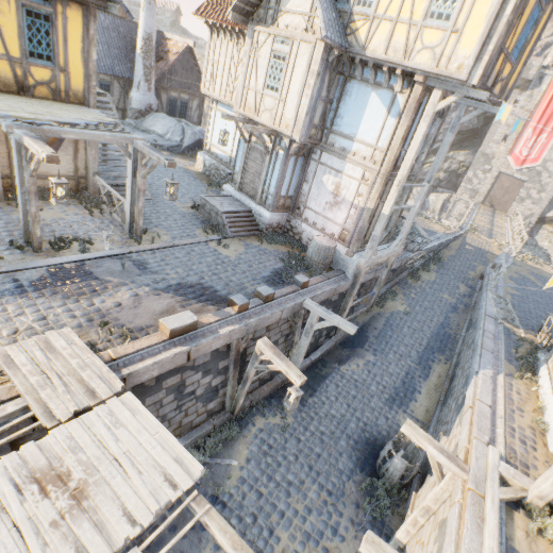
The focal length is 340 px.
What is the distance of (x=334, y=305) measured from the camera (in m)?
13.0

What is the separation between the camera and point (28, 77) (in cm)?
1040

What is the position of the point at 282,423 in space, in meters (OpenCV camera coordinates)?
(0.21, 4.58, 10.53)

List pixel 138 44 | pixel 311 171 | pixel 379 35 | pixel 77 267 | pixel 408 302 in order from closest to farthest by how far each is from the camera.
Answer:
1. pixel 77 267
2. pixel 379 35
3. pixel 311 171
4. pixel 408 302
5. pixel 138 44

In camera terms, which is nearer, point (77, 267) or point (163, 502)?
point (163, 502)

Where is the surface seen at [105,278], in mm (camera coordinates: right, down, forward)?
(-4410, 49, 9206)

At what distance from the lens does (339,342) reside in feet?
46.3

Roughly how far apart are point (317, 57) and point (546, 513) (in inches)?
513

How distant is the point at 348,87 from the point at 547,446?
39.3ft

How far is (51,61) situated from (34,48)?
18.0 inches

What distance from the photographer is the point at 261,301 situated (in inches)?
385

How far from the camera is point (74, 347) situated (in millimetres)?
6749

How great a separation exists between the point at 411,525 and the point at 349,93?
1272 centimetres

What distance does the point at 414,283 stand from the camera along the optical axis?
1839 cm

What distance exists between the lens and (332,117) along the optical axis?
480 inches

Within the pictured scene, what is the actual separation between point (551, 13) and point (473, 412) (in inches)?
475

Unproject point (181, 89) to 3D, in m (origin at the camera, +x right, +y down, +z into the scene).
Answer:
(-6.52, -12.94, 24.28)

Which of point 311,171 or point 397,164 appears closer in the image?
point 397,164

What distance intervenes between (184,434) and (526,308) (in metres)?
15.4

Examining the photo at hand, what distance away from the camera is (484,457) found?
6.87m

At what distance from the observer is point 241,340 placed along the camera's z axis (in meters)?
9.46

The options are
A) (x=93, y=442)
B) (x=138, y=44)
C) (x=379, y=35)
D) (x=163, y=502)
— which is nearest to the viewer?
(x=163, y=502)

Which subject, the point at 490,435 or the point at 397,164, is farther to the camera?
the point at 397,164
